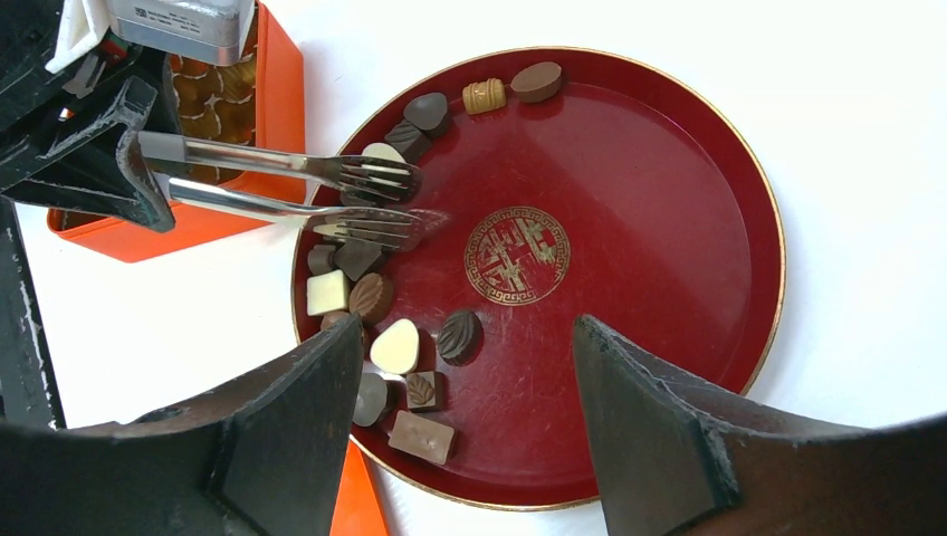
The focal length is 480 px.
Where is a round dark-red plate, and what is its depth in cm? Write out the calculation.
Pixel: (596, 190)
Edge pixels: (558, 48), (573, 502)
Span in the image = sqrt((573 - 558)**2 + (502 - 48)**2) = 454 px
Real span ~ 29.1 cm
Distance = focal length * real span / span in the image = 480 * 29.1 / 454 = 30.8 cm
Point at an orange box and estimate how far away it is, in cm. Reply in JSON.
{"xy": [109, 235], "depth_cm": 35.6}
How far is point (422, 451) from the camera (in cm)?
27.7
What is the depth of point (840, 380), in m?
0.25
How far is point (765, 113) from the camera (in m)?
0.31
